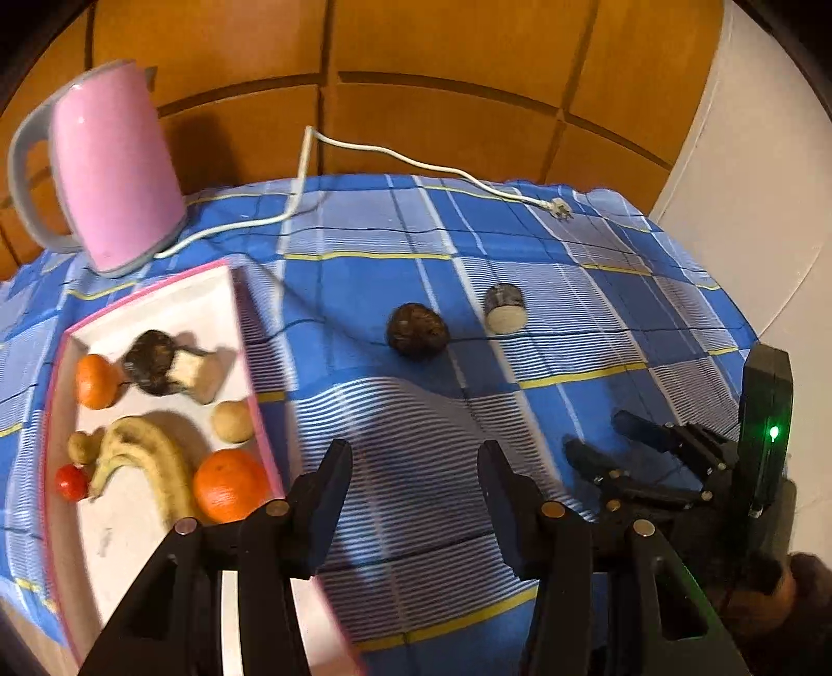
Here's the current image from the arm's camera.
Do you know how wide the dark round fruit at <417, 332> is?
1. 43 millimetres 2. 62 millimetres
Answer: 1
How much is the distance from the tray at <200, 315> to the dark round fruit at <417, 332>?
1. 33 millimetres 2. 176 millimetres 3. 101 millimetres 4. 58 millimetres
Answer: 2
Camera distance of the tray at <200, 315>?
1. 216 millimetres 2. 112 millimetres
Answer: 1
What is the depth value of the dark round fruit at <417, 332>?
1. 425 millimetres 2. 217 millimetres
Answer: 2
